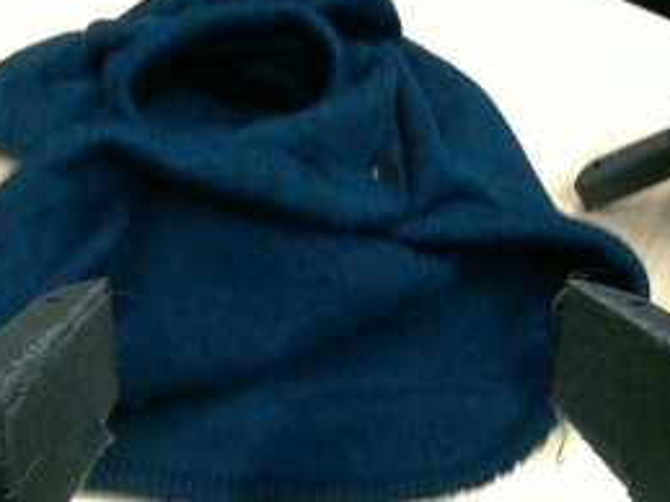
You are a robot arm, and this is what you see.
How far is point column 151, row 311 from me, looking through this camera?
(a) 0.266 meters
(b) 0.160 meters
(b) 0.160 meters
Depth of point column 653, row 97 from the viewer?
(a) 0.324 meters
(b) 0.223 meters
(a) 0.324 meters
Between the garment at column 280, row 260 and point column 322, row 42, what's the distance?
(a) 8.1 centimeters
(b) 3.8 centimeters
(a) 8.1 centimeters
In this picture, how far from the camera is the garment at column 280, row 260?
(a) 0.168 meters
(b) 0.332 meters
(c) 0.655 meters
(a) 0.168 meters
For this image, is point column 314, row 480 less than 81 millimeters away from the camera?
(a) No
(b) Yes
(a) No
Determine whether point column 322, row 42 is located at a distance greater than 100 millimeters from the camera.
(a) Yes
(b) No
(a) Yes
